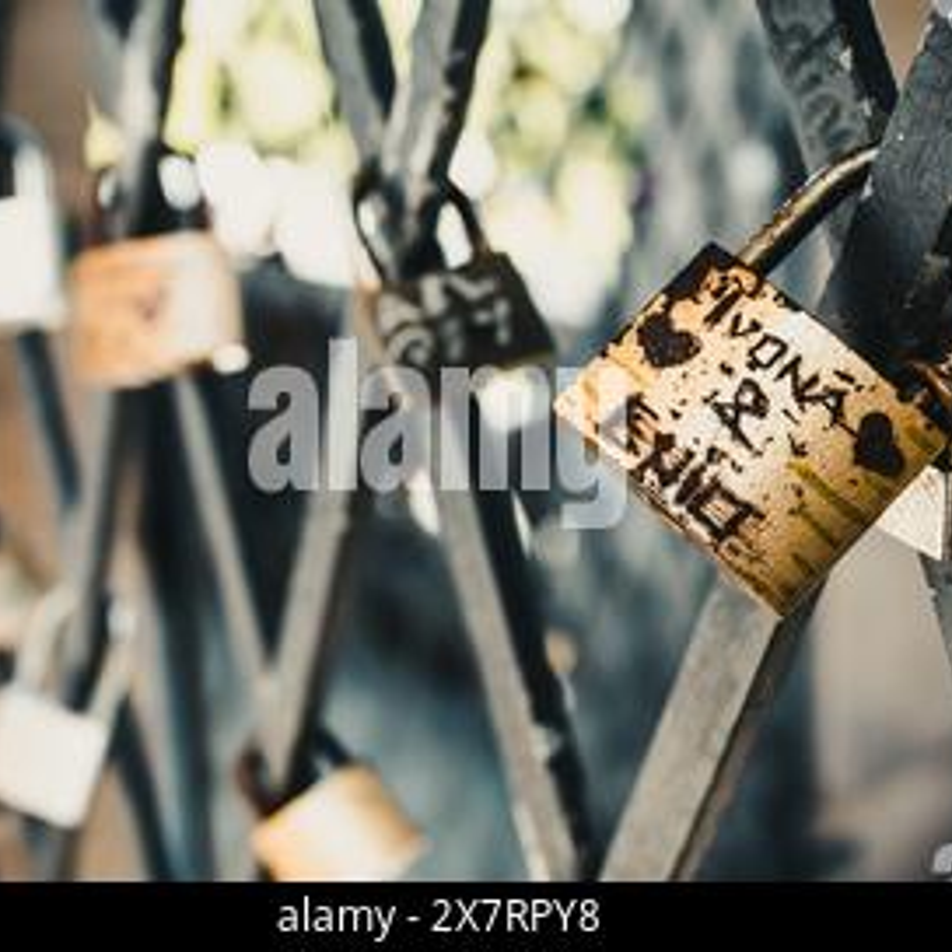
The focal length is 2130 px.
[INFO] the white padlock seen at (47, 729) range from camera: 46.7 cm
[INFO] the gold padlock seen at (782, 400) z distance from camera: 26.5 cm
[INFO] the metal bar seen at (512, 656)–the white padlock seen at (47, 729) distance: 15.5 cm
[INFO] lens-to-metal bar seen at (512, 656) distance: 34.9 cm
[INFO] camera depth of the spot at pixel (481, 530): 34.4 cm
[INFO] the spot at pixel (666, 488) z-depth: 27.2 cm
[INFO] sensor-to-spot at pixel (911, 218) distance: 26.9 cm
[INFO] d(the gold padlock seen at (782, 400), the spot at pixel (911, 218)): 2.9 cm
